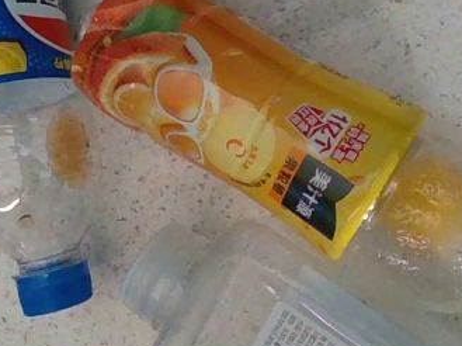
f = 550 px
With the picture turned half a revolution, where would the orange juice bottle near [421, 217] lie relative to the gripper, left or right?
left
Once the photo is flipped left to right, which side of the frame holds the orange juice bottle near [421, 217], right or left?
left
